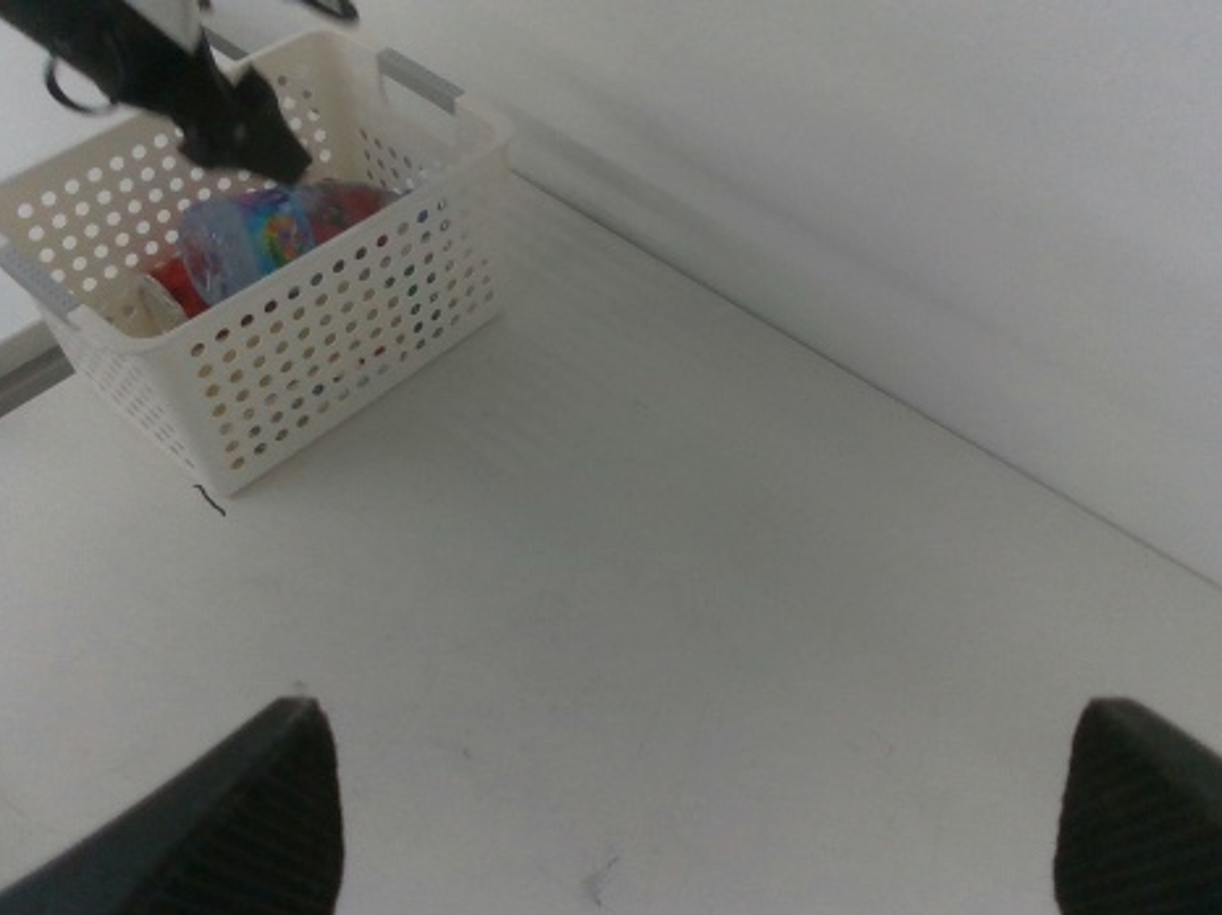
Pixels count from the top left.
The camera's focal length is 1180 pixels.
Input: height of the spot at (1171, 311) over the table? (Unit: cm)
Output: 15.6 centimeters
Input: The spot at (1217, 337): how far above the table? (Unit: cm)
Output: 15.4 centimeters
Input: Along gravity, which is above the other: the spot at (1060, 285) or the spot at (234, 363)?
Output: the spot at (1060, 285)
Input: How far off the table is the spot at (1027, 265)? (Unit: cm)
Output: 14.2 centimeters
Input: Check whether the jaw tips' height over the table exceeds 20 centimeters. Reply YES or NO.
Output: YES
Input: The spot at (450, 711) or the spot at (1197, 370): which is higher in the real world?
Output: the spot at (1197, 370)
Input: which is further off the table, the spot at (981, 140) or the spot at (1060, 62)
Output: the spot at (1060, 62)
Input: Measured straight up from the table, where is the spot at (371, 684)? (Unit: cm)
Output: 0.0 centimeters
